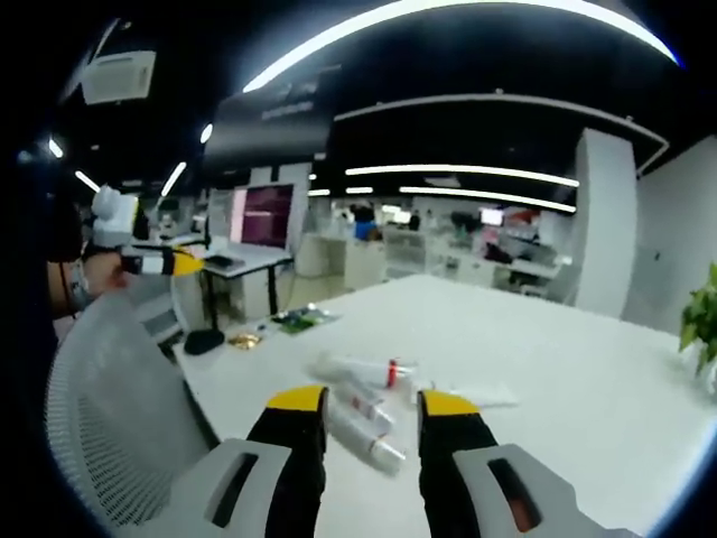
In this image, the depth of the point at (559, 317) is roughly 0.720 metres.
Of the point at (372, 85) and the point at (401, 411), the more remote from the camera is the point at (372, 85).
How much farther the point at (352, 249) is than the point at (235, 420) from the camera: 2.926 metres.
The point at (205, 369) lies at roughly 0.332 metres from the camera.
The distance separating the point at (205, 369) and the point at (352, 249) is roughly 2.895 metres.
